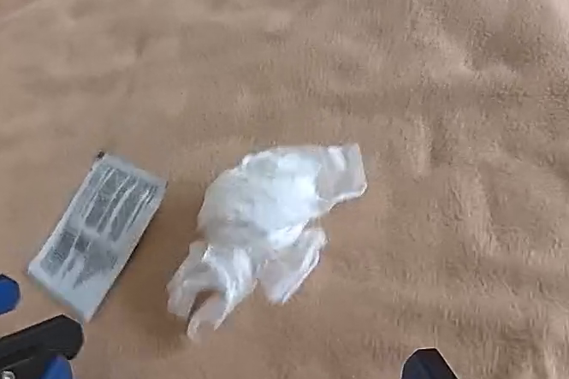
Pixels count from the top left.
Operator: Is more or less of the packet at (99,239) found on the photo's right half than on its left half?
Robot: less
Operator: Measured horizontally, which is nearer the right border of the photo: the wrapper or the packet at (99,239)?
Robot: the wrapper
